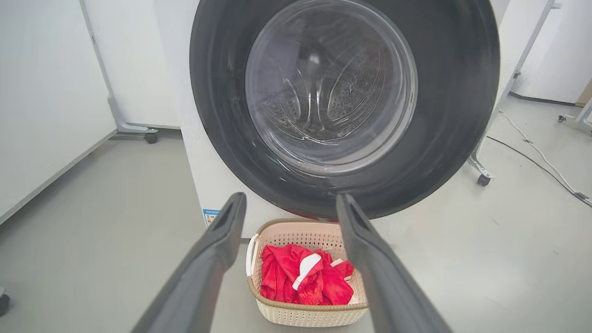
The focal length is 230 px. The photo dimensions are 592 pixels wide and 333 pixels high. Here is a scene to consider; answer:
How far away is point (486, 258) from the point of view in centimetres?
68.2

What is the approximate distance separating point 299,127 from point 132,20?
879 mm

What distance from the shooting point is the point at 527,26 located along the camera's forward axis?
0.75 meters

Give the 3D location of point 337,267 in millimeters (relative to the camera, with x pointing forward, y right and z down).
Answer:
(556, 102, 218)

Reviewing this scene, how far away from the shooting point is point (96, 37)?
2.851 ft

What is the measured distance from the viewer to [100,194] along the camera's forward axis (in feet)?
2.60

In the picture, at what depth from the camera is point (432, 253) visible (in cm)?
68.7

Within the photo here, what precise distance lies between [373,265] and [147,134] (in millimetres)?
1347

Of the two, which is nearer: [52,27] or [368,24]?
[368,24]

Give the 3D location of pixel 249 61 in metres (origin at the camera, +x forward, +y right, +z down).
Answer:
(0.399, -0.084, -0.209)

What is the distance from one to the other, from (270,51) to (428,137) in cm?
31.7

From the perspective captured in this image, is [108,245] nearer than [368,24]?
No

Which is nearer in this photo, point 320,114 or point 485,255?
point 320,114

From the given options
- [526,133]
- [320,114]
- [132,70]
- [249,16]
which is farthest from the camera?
[526,133]

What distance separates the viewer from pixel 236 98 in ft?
1.39

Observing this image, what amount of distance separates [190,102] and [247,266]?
33.3 cm

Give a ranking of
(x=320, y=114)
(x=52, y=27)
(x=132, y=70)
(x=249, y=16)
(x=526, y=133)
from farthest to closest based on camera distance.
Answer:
(x=526, y=133), (x=132, y=70), (x=52, y=27), (x=320, y=114), (x=249, y=16)

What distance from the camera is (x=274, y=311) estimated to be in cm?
41.8

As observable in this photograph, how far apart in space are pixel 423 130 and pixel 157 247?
722 mm

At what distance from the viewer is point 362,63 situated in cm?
40.8

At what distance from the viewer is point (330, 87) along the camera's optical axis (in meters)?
0.44

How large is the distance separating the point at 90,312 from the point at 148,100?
0.90 metres

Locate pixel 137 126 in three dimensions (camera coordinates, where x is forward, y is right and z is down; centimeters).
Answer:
(112.9, -80.8, -26.6)
